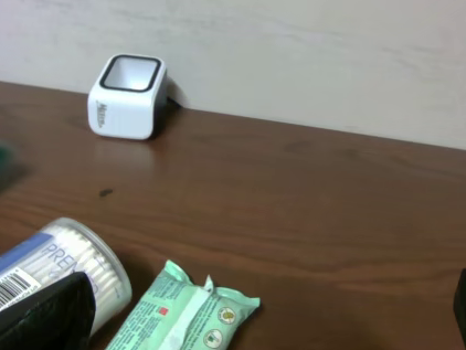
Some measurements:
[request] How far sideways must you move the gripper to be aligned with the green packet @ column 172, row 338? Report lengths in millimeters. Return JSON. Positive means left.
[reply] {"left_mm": 62}
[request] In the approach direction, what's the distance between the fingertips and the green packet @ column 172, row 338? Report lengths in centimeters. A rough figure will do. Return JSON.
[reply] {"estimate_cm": 9}
